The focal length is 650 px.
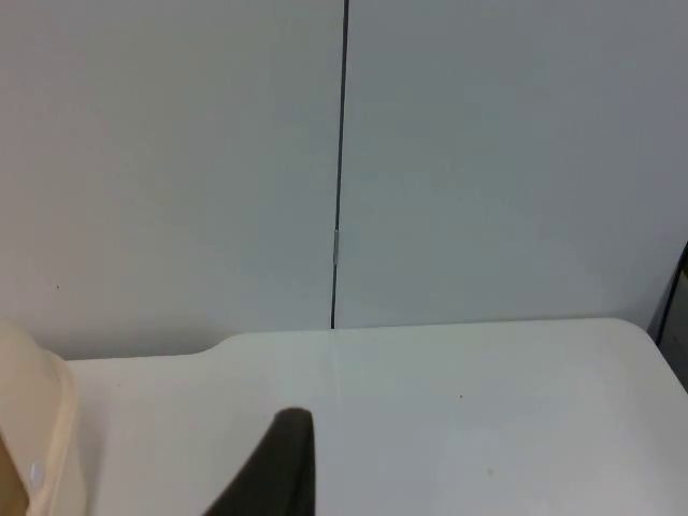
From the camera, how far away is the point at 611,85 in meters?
0.589

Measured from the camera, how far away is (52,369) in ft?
1.635

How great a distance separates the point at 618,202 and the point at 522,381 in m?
0.213

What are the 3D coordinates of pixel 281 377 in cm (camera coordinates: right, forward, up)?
(-6.7, 70.7, -10.9)

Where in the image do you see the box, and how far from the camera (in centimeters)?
(38, 429), 45.0 centimeters

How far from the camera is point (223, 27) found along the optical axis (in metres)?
0.521

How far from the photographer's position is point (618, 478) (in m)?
0.622

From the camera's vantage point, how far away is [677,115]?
617mm

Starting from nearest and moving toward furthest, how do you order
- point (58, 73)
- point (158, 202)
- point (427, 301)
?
point (58, 73) → point (158, 202) → point (427, 301)

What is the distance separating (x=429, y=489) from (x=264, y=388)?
201 millimetres

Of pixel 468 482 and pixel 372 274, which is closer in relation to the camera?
pixel 468 482

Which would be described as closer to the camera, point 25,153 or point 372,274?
point 25,153

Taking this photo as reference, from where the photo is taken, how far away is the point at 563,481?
24.31 inches

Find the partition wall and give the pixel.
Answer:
(484, 162)

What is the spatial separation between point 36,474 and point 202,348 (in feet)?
1.101

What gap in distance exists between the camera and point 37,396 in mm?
458

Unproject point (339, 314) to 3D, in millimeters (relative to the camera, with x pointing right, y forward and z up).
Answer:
(-4, 751, -43)

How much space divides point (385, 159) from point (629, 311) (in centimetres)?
38.8

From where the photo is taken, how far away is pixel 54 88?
543 millimetres

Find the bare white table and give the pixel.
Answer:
(484, 420)
